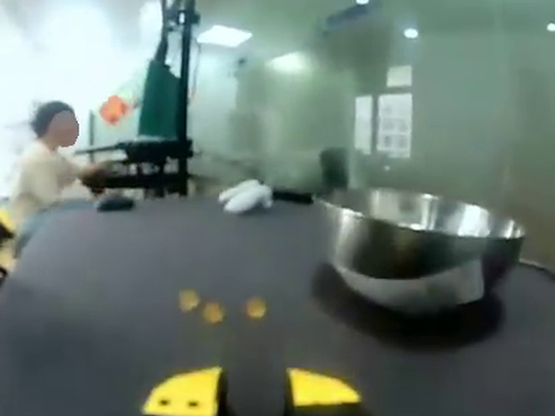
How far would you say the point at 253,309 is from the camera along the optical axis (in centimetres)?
22.9

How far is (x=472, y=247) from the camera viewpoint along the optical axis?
145 mm

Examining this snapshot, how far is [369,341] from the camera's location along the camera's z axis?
0.626 ft

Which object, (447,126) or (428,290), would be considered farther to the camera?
(447,126)

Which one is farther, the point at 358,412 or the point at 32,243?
the point at 32,243

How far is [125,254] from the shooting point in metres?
0.339

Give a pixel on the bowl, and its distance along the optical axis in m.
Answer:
(419, 246), 0.158 m

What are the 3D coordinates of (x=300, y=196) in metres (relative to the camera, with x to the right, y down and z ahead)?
(0.060, -0.031, 0.761)

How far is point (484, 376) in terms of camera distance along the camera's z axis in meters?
0.138

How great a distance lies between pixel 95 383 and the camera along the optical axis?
125 mm

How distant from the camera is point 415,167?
599mm

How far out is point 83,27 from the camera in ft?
8.420

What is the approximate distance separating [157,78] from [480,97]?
874 mm

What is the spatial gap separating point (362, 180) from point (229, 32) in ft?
3.466

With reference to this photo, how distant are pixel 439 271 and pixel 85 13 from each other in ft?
13.780

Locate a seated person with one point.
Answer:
(47, 172)

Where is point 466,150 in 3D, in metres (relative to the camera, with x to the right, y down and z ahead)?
(0.375, -0.122, 0.482)

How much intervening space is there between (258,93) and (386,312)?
1.041 m

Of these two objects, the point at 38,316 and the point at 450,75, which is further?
the point at 450,75
